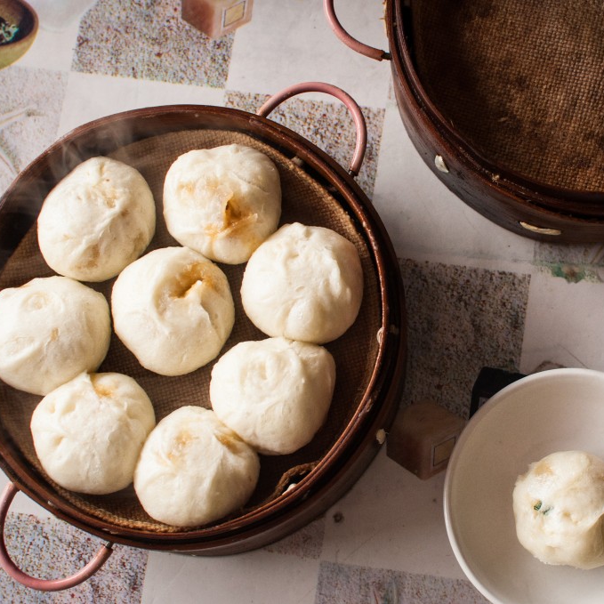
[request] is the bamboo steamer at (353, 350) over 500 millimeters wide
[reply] no
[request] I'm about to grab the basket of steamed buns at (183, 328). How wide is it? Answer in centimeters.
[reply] I'd put it at 21.3 centimeters.
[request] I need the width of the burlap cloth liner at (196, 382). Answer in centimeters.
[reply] Approximately 19.3 centimeters.
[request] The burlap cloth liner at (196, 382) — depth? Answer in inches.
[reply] It's 19.5 inches away.
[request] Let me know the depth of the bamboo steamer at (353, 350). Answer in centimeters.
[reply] 49.5 centimeters from the camera.
